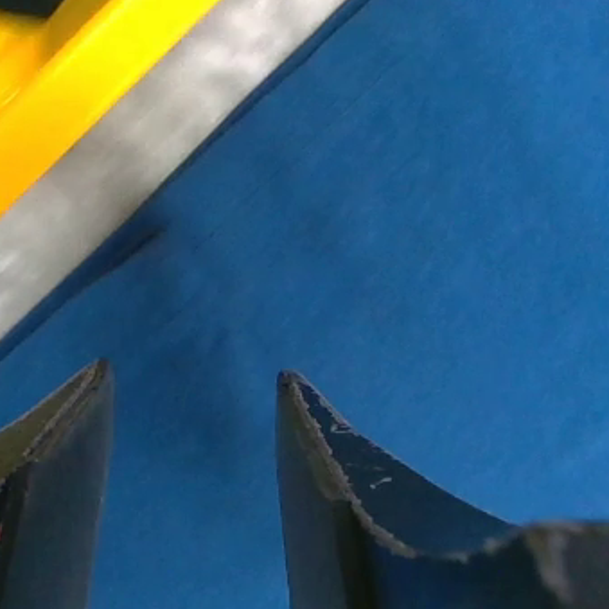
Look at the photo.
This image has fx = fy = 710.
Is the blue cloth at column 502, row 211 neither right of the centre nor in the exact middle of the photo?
no
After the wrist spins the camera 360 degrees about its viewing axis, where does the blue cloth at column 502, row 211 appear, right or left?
right
